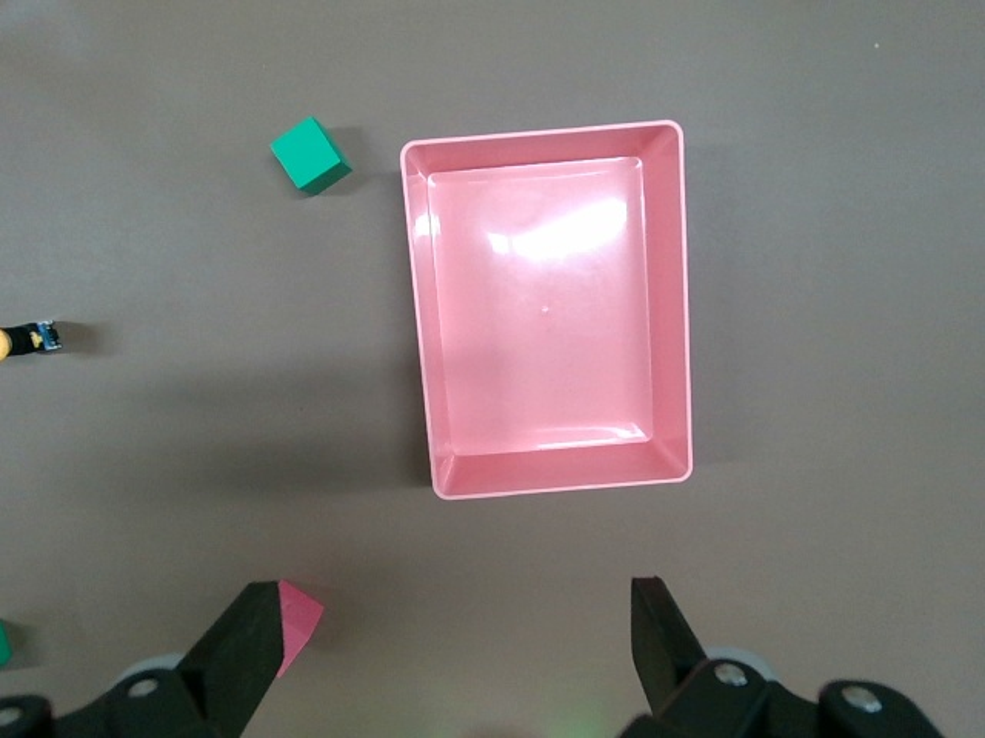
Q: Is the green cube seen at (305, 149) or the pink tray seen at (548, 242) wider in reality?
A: pink tray
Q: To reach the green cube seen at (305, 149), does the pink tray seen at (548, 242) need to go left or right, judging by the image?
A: left
